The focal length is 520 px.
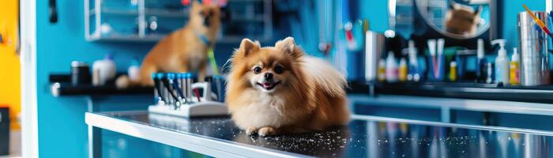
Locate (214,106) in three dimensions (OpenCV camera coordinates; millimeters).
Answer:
(-216, 95, 1819)

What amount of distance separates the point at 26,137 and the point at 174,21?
120 cm

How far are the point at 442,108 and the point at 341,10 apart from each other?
1260 mm

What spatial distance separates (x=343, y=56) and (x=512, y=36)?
3.36 ft

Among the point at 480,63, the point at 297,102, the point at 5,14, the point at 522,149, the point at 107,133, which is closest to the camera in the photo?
the point at 522,149

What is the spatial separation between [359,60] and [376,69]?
0.19m

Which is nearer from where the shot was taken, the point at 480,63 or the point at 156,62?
the point at 480,63

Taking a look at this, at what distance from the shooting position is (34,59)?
3205 millimetres

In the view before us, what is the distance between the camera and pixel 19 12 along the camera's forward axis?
3.34 metres

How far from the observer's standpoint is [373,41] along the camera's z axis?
9.41ft

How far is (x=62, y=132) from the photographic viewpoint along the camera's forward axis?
3240mm

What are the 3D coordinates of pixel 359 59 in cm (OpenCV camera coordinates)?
(48, -11, 303)

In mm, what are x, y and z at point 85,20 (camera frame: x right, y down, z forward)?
(-1205, -367, 3299)

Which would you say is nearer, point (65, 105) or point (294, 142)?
point (294, 142)

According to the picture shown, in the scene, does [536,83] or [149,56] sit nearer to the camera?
[536,83]

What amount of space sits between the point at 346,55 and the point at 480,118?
0.94 metres

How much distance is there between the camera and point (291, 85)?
1.20 meters

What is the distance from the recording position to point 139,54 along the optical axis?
355 cm

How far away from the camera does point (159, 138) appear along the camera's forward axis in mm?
1361

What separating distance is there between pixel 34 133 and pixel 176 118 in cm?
191

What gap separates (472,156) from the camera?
0.89 m

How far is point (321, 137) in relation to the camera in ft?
3.80

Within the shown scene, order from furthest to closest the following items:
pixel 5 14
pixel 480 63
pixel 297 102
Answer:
pixel 5 14
pixel 480 63
pixel 297 102
